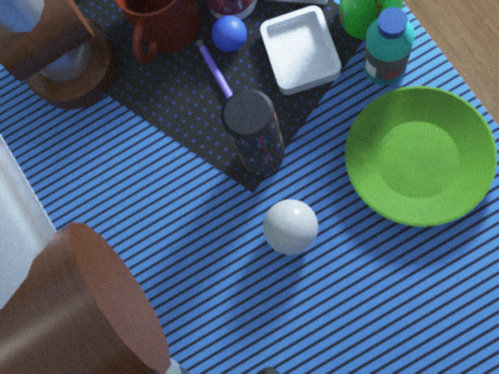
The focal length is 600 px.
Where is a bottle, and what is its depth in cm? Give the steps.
Location: (388, 47)
Edge pixels: (366, 41), (411, 51)
Span in the image = sqrt((411 - 366)**2 + (51 - 41)**2) = 46 px
Actual span ~ 4.9 cm
Distance = focal length * actual span / span in the image = 600 * 4.9 / 46 = 63.9 cm
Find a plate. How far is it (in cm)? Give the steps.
Location: (421, 156)
Edge pixels: (404, 224), (438, 88)
Span in the image = sqrt((438 - 404)**2 + (224 - 88)**2) = 140 px
Actual span ~ 16.2 cm
Distance = focal length * actual span / span in the image = 600 * 16.2 / 140 = 69.4 cm
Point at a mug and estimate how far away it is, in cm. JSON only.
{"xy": [161, 25], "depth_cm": 69.7}
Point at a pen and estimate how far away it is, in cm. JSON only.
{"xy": [214, 68], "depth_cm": 73.6}
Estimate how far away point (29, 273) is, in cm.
27.2
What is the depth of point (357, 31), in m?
0.708
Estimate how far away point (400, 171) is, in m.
0.677
